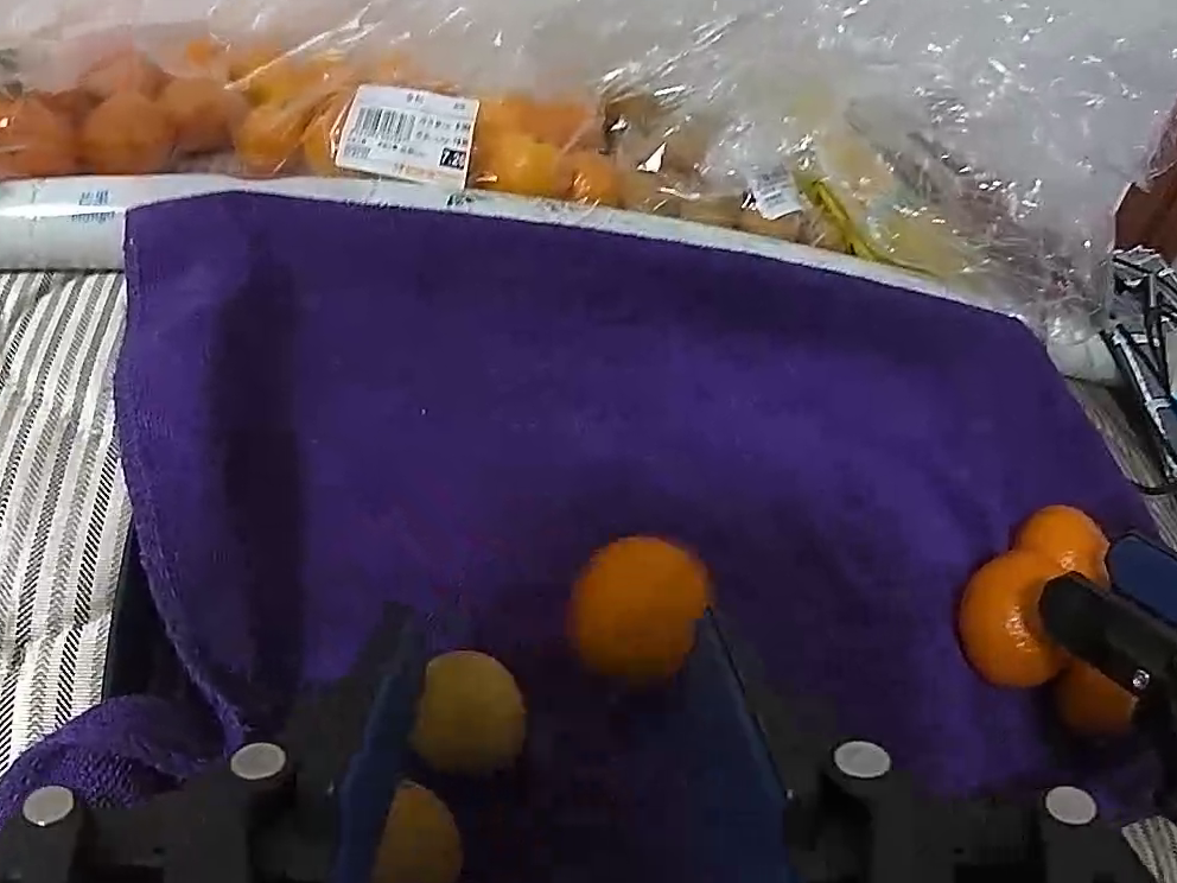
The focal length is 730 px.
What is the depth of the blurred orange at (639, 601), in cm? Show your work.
Real size ≈ 3.2 cm
Opposite edges: (610, 676), (664, 538)
Size in the image = √((664 − 610)² + (676 − 538)²) = 148 px
Depth = focal length × real size / size in the image = 730 × 3.2 / 148 = 15.8 cm
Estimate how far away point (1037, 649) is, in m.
0.17
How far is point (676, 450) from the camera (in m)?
0.22
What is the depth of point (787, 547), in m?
0.21
